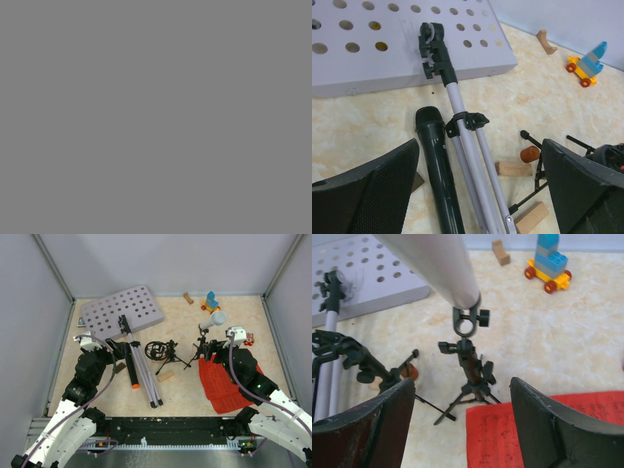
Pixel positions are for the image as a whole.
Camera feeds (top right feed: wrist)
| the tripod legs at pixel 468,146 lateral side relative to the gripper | left |
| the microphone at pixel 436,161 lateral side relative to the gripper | left |
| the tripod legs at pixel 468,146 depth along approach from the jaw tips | 8 cm |
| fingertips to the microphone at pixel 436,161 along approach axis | 7 cm |
